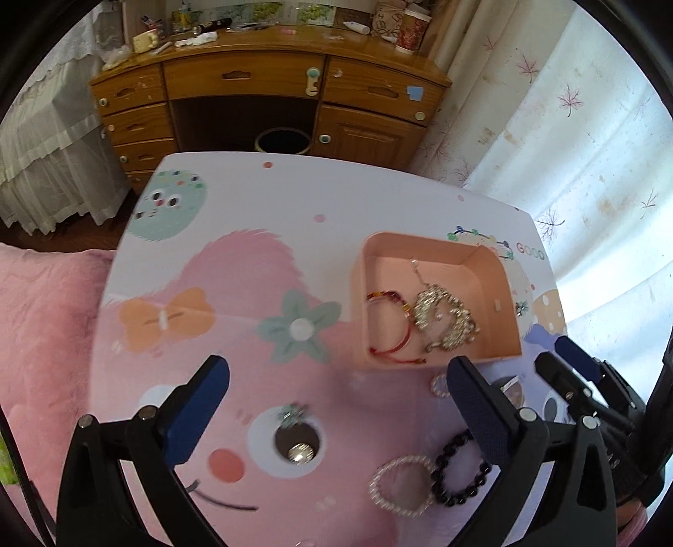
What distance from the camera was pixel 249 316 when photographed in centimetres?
23.3

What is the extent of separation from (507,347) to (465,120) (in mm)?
558

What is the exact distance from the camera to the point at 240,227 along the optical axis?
0.27 metres

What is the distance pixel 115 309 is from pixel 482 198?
1.802ft

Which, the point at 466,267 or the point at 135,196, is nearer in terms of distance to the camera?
the point at 466,267

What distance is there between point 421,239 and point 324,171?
166mm

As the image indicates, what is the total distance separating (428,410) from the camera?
0.22 m

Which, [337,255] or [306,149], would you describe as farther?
[306,149]

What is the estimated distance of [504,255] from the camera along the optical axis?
33.1cm

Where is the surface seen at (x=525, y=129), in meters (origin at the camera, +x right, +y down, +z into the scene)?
(0.345, -0.283, 0.308)

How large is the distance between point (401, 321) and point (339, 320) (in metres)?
0.06

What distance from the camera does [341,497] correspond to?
0.579ft

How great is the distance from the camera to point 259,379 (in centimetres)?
21.1

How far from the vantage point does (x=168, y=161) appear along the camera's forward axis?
0.29 metres

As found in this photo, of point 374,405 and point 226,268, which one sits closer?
point 374,405

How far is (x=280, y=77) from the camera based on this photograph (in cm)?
52.7

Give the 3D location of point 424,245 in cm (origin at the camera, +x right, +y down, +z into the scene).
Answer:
(9.4, -4.2, 26.1)

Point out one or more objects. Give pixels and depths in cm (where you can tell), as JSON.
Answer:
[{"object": "pink blanket", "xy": [46, 337]}, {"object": "black bead bracelet", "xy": [458, 471]}, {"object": "white pearl bracelet", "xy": [399, 484]}, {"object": "pink box", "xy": [498, 269], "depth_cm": 25.9}, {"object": "small flower brooch", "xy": [290, 415], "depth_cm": 20.3}, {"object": "gold hair comb", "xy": [445, 316], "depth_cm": 26.6}]
